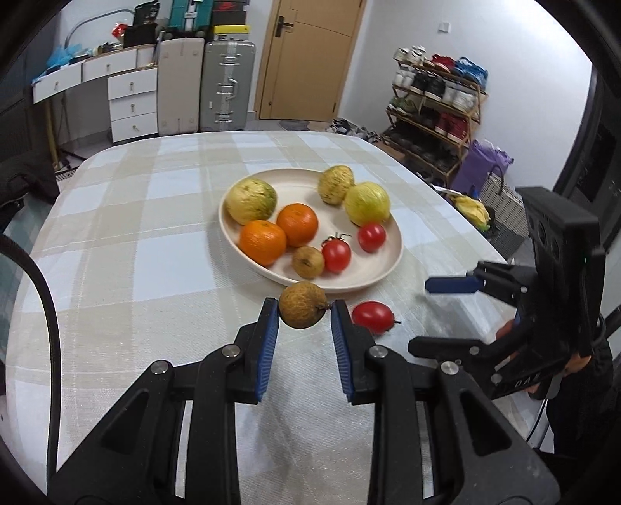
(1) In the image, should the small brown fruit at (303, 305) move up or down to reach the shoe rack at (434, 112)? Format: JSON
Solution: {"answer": "up"}
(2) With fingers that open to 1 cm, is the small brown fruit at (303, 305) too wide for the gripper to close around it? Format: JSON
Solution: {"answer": true}
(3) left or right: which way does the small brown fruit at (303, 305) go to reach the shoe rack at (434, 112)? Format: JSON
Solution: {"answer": "right"}
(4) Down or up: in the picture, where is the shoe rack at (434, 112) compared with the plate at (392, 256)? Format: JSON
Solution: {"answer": "up"}
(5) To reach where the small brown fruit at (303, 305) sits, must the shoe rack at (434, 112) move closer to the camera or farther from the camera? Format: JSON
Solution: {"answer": "closer"}
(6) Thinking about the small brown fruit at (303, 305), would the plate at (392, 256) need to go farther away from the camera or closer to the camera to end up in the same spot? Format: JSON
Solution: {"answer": "closer"}
